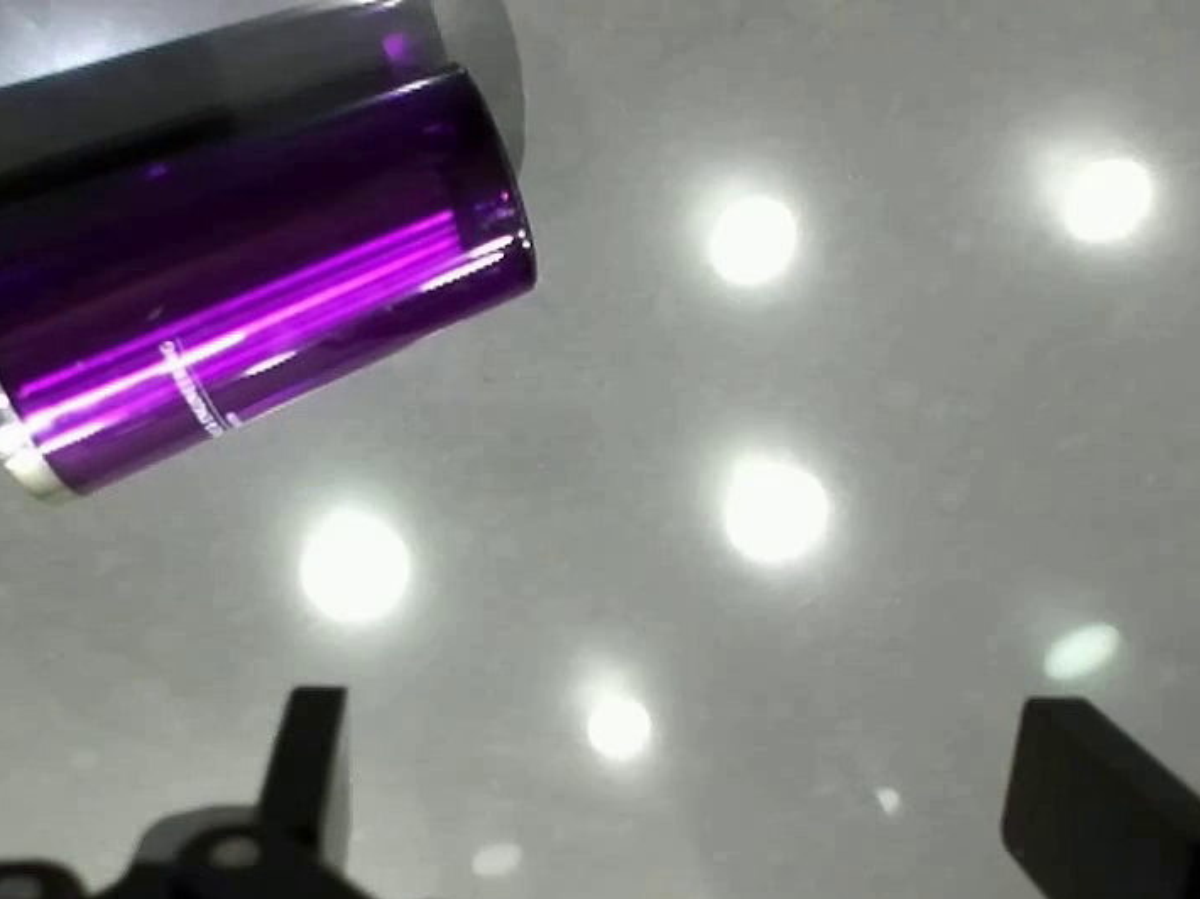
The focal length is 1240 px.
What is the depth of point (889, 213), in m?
0.438
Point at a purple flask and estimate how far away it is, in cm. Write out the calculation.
Location: (222, 288)
Edge pixels: (182, 154), (288, 401)
Size in pixels = √((288 - 182)² + (401 - 154)²) = 269 px
Actual size ≈ 7.2 cm
Depth = focal length × actual size / size in pixels = 1240 × 7.2 / 269 = 33.2 cm
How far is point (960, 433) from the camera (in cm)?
51.8
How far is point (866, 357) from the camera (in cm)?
48.0
